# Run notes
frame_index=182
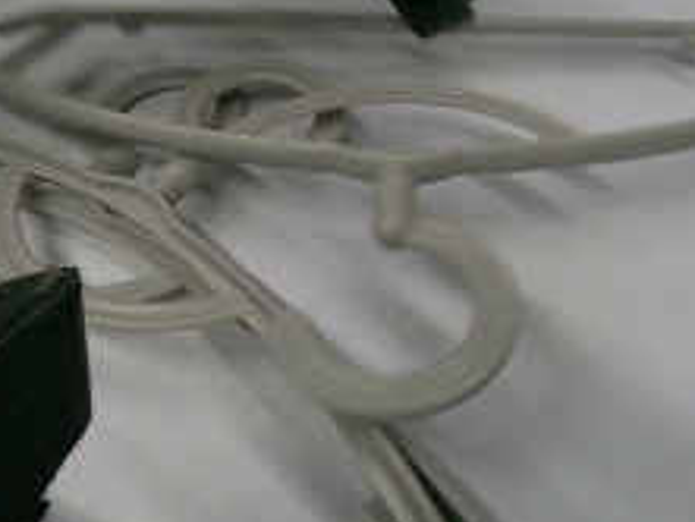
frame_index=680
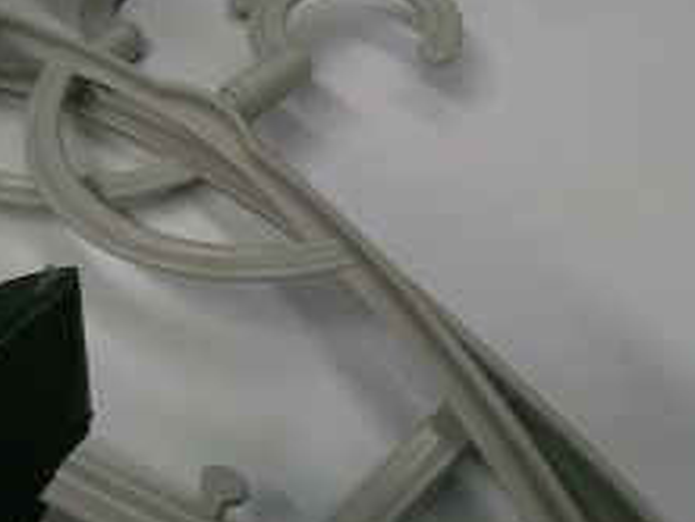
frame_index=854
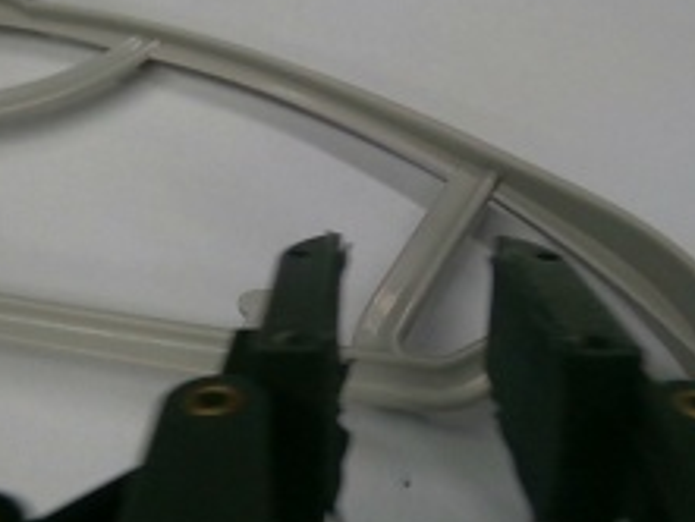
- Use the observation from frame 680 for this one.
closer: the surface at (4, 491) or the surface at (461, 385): the surface at (4, 491)
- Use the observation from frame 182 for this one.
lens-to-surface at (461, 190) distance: 25 centimetres
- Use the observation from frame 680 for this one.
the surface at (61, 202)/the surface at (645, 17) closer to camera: the surface at (61, 202)
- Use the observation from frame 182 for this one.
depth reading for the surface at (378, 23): 32 centimetres
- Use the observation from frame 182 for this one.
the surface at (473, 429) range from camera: 19 centimetres
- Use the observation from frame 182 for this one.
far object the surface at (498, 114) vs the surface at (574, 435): the surface at (498, 114)
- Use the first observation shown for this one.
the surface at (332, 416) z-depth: 19 centimetres
